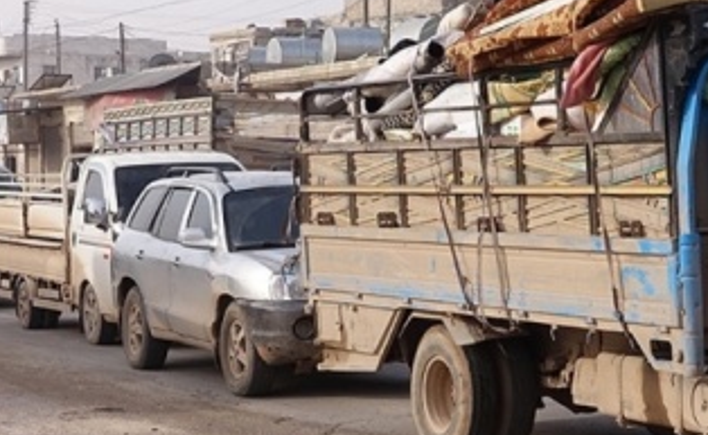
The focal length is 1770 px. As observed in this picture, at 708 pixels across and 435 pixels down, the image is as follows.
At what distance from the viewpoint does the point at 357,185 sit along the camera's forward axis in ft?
38.3

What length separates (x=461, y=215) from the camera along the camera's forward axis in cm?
1045

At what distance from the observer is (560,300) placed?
9.53 m

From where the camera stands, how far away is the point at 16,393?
1472cm

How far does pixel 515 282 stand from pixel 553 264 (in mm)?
434

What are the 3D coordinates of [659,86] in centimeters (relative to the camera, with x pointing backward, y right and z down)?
(-853, 148, -63)

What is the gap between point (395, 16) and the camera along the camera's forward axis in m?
66.4

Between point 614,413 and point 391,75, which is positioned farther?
point 391,75

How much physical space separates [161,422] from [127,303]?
412 centimetres

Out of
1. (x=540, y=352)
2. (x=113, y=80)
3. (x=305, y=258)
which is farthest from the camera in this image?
(x=113, y=80)

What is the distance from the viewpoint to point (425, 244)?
10.9m

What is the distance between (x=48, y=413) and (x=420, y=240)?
3.90 m

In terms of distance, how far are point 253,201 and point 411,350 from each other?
392 cm

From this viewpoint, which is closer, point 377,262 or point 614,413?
point 614,413

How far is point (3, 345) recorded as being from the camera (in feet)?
62.5

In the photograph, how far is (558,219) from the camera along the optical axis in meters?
9.48

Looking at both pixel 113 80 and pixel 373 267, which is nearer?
pixel 373 267

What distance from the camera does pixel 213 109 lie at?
27293mm

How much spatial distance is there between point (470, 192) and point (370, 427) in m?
2.74

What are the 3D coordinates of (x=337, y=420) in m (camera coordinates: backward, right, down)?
(-12.80, -0.12, 1.46)

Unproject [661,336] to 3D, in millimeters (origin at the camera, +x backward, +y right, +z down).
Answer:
(-8627, 1507, 585)

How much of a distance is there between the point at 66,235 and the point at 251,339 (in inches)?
234

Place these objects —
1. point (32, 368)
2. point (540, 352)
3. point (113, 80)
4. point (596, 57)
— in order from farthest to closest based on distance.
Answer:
point (113, 80) > point (32, 368) > point (540, 352) > point (596, 57)
